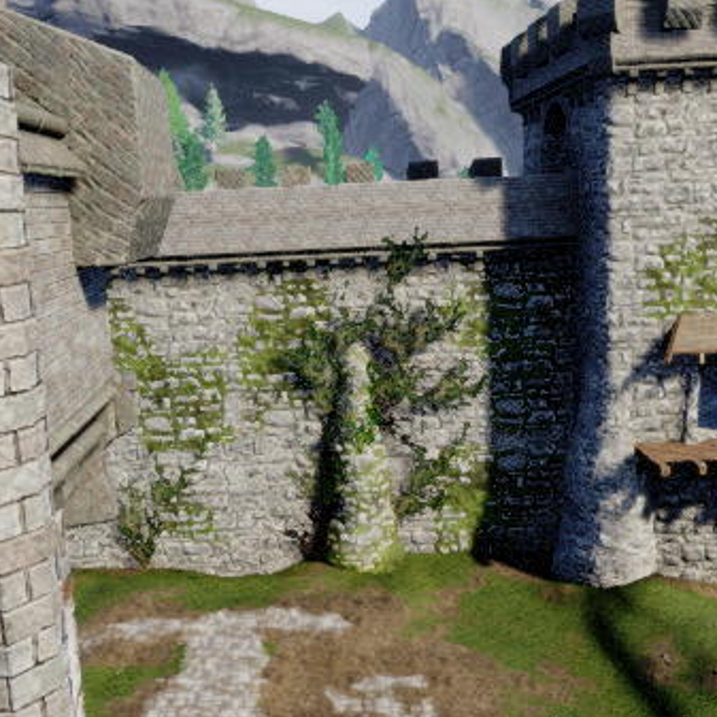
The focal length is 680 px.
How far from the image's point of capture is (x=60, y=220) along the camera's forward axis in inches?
217

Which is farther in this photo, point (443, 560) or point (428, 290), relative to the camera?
point (443, 560)

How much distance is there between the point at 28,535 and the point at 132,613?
945 inches

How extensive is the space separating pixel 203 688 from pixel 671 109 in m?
25.7

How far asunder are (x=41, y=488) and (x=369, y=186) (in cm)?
2370

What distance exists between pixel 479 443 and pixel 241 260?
1286 centimetres

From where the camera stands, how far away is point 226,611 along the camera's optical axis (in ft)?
88.0

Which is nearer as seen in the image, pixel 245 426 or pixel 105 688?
pixel 105 688

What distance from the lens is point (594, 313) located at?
27.1 m

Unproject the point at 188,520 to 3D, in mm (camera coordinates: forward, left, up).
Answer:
(30148, 7473, -6838)

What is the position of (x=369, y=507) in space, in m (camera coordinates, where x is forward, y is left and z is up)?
(29.43, -0.35, -6.04)

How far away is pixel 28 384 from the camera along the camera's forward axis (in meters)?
4.58

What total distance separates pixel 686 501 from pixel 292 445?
15949 millimetres

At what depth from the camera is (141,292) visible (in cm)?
2778

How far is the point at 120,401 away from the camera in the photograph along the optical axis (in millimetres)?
6718

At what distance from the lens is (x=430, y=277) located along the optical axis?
2847cm

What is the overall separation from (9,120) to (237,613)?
82.3ft

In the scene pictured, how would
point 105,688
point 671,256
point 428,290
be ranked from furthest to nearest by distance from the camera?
point 428,290, point 671,256, point 105,688

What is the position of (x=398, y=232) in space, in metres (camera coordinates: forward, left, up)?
(27.46, -1.59, 5.24)

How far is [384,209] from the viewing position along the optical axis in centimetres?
2720

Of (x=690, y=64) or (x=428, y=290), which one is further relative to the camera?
(x=428, y=290)

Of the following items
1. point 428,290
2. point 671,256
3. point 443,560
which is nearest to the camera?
point 671,256

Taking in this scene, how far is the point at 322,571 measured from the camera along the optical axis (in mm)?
29296
